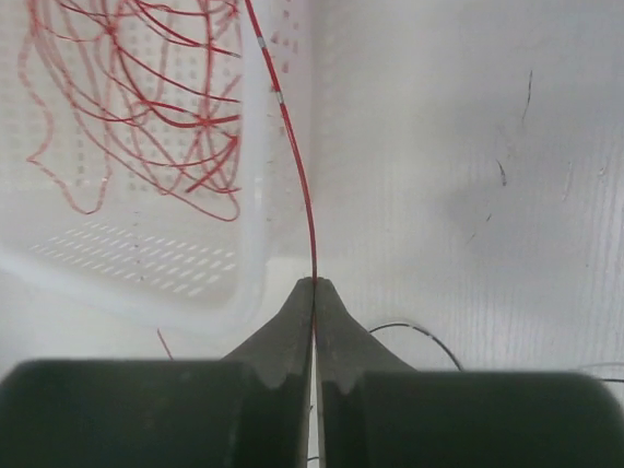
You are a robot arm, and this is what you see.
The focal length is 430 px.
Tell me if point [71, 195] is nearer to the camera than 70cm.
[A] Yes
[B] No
A
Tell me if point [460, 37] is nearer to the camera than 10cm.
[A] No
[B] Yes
A
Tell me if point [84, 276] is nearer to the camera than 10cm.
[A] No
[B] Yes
A
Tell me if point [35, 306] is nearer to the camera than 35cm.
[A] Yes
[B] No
B
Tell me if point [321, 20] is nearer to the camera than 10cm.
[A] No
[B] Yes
A
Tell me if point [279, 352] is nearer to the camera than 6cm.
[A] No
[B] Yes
A
